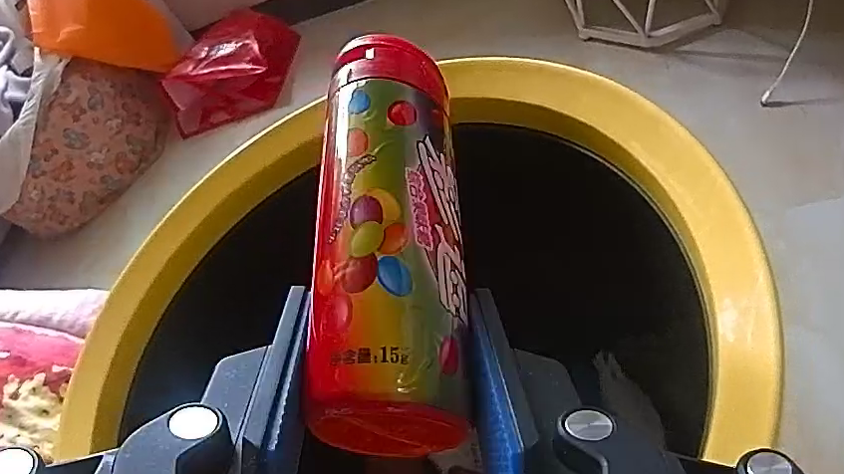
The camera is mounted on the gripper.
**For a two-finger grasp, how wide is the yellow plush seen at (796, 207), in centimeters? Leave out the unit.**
Yellow plush not found.

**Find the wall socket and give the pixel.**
Not visible.

